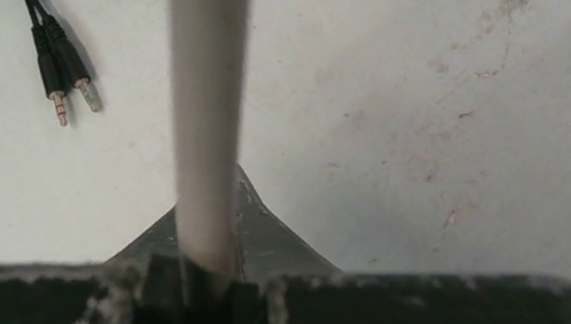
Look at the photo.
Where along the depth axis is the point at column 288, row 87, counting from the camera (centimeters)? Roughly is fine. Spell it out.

twenty-one centimetres

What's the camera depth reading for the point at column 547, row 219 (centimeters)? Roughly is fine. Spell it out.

nineteen centimetres

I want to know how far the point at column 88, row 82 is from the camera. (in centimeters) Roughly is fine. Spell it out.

twenty-one centimetres

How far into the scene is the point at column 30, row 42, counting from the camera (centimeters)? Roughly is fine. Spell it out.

twenty-two centimetres

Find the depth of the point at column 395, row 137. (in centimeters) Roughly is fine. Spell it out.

twenty centimetres

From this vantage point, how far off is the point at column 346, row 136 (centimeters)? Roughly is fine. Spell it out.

twenty centimetres

